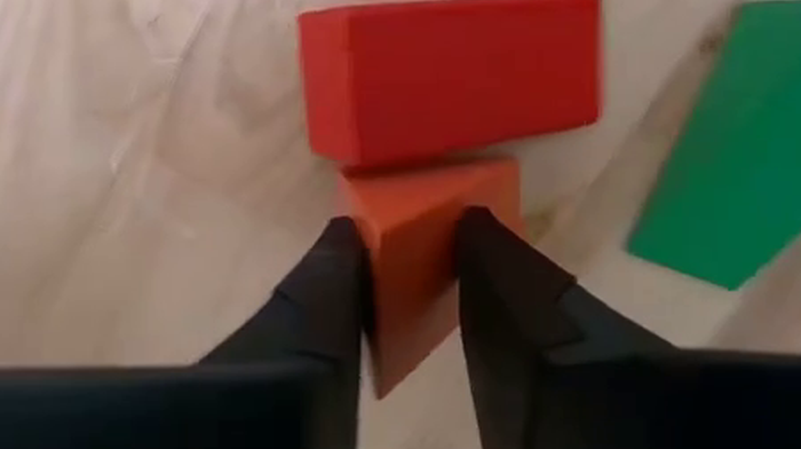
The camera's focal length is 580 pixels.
Is pulling the red block at 439,77 to the left in the photo a way to move it away from the green block at 789,133?
Answer:
Yes
If a robot correctly reported which side of the green block at 789,133 the orange-red wedge block at 407,204 is on, what did it report, right or left?
Answer:
Left
